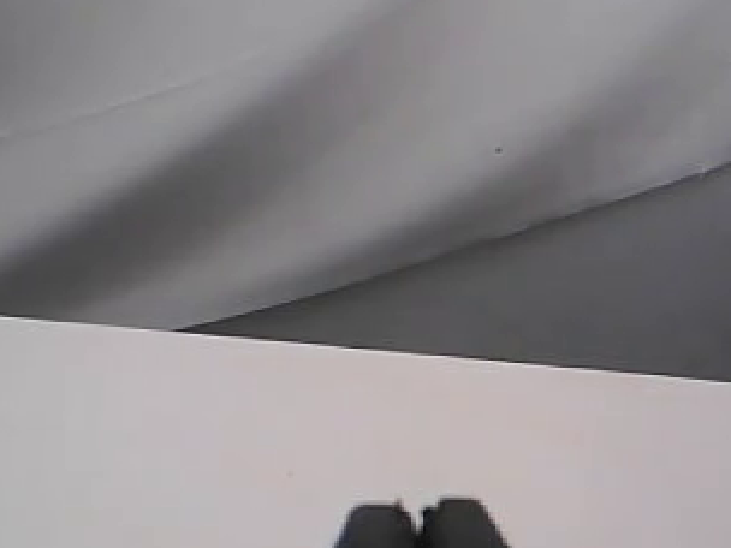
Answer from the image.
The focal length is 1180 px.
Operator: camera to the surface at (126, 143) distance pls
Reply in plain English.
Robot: Roughly 1.011 metres.
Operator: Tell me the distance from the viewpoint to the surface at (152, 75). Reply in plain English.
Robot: 0.992 metres, roughly.
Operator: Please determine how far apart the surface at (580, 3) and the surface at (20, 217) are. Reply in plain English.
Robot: It comes to 0.510 metres.
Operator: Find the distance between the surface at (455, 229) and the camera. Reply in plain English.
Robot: 1.065 metres from the camera.
